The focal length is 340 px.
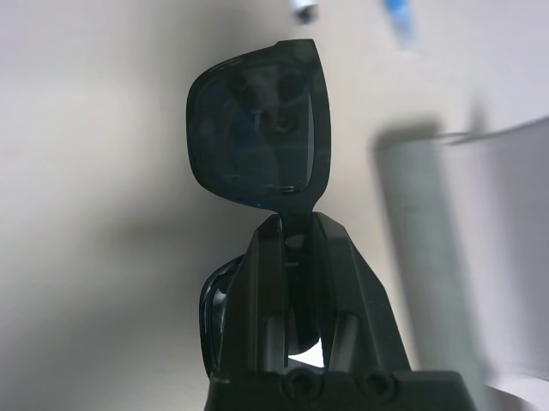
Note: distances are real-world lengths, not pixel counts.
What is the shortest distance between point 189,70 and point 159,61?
12 mm

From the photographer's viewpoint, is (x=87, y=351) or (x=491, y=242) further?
(x=491, y=242)

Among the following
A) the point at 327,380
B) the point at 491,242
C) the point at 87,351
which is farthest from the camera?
the point at 491,242

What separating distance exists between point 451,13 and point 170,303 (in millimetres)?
241

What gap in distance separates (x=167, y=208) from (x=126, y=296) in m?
0.038

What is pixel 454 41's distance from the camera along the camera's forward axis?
215mm

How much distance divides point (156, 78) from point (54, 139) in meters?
0.047

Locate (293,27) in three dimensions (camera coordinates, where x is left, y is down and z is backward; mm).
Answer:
(-12, -89, -170)

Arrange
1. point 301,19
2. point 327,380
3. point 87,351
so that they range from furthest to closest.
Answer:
point 301,19 → point 87,351 → point 327,380

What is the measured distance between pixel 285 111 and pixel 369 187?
0.075m

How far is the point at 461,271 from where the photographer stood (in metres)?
0.174

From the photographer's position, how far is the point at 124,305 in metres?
0.130

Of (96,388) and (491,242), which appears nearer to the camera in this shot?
(96,388)

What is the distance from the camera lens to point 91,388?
0.123 metres

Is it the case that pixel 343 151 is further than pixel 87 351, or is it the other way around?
pixel 343 151

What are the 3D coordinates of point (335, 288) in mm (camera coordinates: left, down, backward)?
(-17, 22, -89)

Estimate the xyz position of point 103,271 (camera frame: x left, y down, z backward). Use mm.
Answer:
(64, 25, -128)

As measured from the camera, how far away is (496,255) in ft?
0.688

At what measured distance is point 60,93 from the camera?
127 mm

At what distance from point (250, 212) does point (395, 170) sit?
0.289 ft

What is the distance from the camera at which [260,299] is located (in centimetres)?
8.8

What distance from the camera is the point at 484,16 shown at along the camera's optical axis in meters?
0.229

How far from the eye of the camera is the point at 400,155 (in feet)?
0.620
